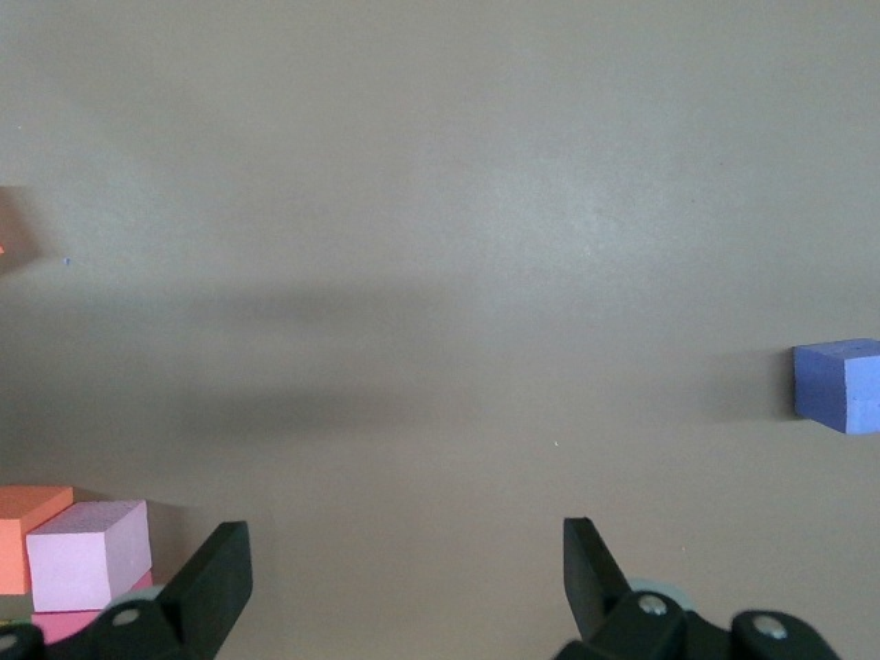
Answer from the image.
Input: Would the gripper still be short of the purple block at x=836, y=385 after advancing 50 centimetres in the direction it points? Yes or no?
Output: no
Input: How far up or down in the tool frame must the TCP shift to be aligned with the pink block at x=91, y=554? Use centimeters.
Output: 13.7 centimetres down
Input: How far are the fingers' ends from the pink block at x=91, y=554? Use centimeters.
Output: around 36.7 centimetres
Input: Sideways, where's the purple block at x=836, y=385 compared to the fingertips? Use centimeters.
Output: 31.2 centimetres right
